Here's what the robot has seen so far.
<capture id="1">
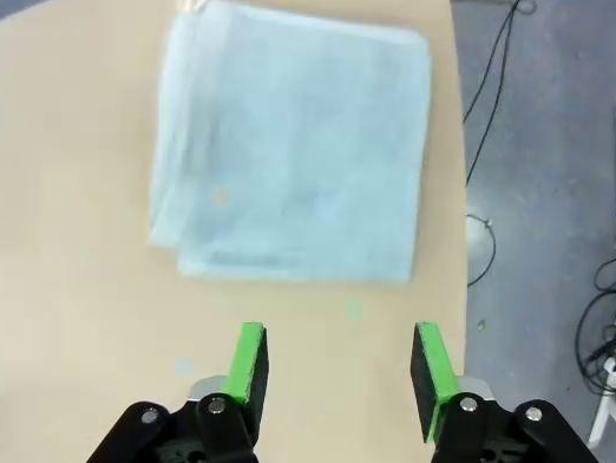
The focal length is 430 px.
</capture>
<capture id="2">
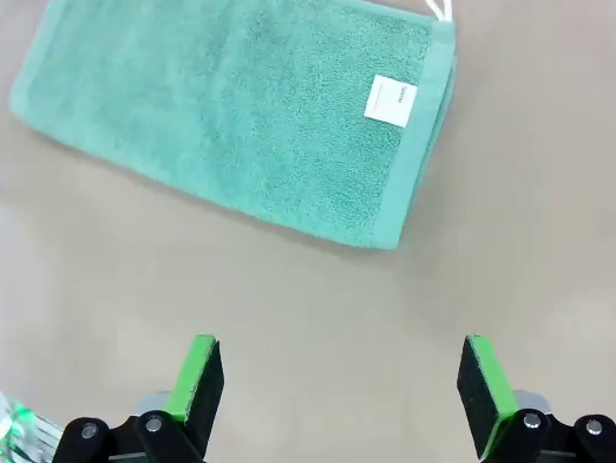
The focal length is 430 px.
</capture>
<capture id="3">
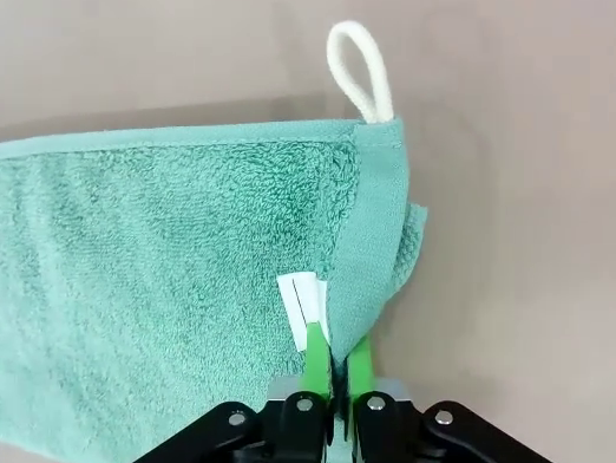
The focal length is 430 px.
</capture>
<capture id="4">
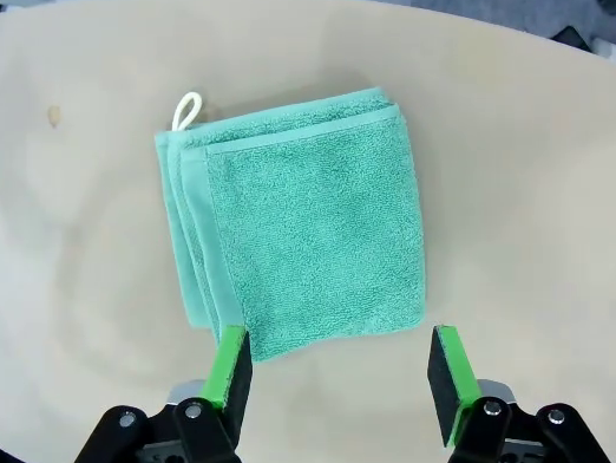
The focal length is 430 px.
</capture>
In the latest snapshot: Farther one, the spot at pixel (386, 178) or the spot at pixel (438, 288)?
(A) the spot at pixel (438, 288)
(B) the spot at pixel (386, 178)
A
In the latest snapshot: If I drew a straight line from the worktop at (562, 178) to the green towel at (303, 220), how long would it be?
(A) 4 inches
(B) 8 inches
B
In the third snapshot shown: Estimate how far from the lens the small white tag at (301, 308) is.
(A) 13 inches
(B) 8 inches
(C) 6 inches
C
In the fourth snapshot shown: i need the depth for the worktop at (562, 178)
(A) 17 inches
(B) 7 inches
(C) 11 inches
C
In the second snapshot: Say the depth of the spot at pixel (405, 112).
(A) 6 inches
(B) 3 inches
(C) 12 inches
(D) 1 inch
C
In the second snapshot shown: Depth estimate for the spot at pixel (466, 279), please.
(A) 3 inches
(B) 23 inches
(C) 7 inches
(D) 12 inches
D
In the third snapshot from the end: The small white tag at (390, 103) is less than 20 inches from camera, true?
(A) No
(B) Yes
B
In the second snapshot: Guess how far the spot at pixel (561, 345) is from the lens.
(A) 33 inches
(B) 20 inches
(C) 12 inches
C
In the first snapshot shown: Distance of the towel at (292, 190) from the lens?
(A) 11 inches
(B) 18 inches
A
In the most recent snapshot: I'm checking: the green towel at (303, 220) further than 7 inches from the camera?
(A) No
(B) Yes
B
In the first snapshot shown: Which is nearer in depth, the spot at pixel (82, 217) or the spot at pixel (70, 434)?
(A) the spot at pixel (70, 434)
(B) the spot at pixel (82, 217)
B
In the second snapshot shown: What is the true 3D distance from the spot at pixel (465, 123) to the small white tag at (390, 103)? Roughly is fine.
2 inches
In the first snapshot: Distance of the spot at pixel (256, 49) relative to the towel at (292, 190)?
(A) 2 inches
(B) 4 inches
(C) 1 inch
B
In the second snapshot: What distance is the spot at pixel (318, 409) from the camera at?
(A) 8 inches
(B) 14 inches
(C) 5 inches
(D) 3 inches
B
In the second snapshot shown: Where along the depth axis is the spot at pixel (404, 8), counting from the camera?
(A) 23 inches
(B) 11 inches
B
